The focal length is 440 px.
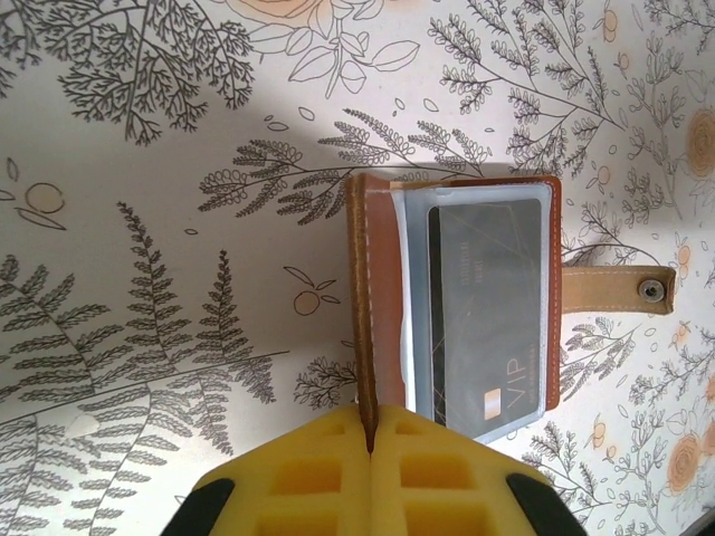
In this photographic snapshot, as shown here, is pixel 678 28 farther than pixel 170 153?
Yes

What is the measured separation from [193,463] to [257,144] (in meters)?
0.095

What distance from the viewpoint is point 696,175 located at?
0.824 ft

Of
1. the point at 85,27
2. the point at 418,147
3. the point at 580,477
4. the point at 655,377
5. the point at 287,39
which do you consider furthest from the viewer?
the point at 655,377

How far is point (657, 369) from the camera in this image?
0.828ft

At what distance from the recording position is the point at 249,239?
12.7cm

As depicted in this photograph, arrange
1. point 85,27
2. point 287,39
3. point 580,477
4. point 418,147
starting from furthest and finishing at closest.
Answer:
point 580,477 > point 418,147 > point 287,39 > point 85,27

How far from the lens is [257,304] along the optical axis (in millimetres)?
131

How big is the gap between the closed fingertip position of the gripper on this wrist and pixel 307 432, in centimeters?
2.1

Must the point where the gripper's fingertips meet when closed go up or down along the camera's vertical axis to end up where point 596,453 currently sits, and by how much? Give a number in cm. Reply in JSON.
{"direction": "down", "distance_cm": 6.5}

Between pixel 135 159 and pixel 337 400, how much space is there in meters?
0.096

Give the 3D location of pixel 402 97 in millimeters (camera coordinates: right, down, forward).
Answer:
(14, -58, 148)

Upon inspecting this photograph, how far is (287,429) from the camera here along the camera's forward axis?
0.459 feet

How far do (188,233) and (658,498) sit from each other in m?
0.318

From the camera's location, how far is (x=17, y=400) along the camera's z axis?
0.341 ft

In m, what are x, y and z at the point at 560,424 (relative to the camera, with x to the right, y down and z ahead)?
(0.097, 0.076, 0.211)

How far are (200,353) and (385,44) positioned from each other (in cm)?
11.4

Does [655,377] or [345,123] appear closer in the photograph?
[345,123]

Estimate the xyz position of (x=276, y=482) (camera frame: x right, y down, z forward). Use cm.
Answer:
(-1.3, 3.4, 6.8)

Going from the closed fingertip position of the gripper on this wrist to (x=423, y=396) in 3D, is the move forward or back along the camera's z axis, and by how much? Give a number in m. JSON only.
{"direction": "forward", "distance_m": 0.050}

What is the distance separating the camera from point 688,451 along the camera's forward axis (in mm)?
283

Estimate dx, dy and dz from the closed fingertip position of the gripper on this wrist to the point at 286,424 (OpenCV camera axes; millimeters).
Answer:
(-26, 16, 46)

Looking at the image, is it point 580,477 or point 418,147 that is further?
point 580,477

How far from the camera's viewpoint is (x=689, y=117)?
240mm

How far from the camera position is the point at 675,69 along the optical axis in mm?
228

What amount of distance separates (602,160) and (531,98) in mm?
56

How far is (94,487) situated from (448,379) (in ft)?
0.354
